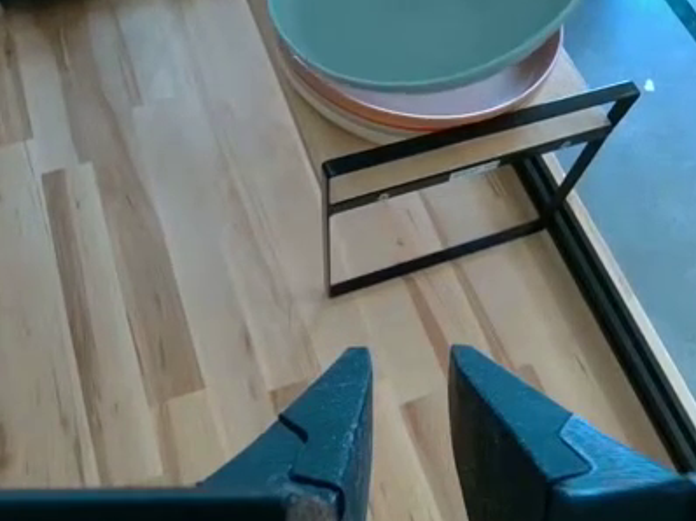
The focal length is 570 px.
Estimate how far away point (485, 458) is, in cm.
8.3
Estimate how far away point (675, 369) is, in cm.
45.8
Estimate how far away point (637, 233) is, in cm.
147.6
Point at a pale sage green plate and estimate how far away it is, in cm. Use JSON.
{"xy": [397, 25], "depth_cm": 35.1}
